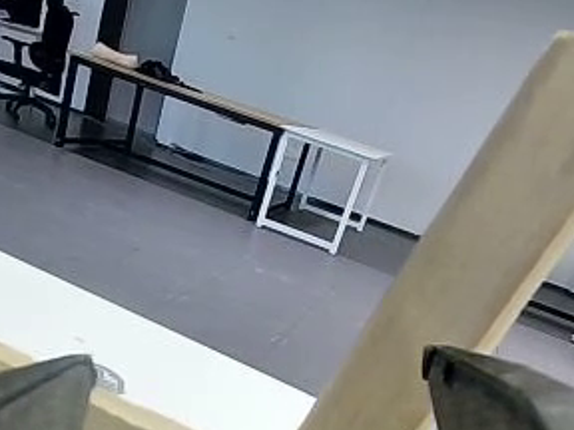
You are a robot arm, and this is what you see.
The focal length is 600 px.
the spot at column 88, row 339 depth (from camera): 469 mm
camera range to the spot at column 413, row 311: 109 mm
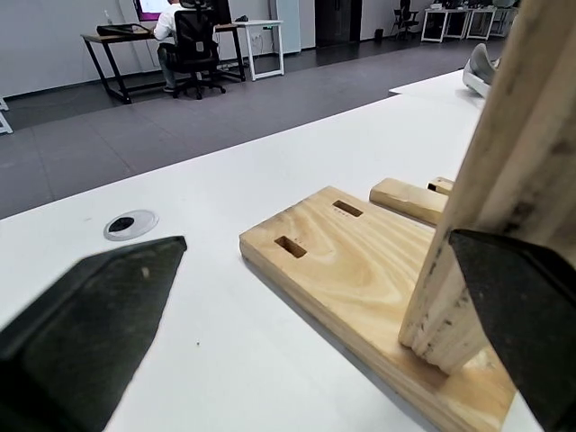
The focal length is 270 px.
the spot at column 510, row 264 depth (from camera): 68 mm
camera range to the spot at column 559, row 192: 81 mm
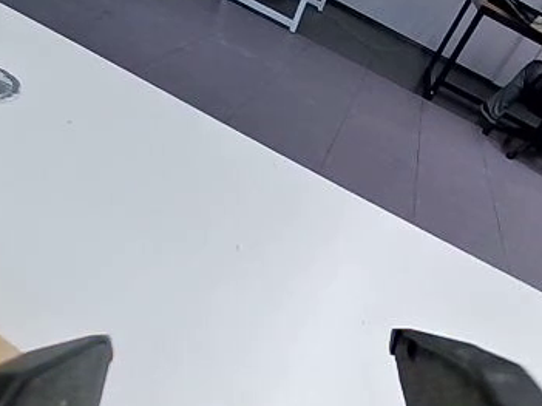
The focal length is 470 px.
the spot at column 99, row 128 depth (from camera): 334 mm
camera range to the spot at column 389, row 261: 333 mm
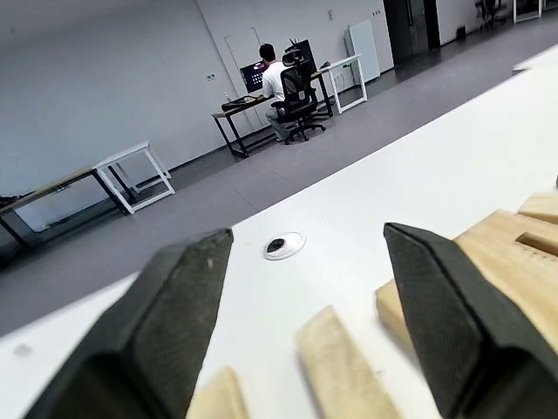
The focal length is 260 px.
the spot at column 434, row 212 depth (from camera): 336 mm
camera range to the spot at column 364, row 330: 224 mm
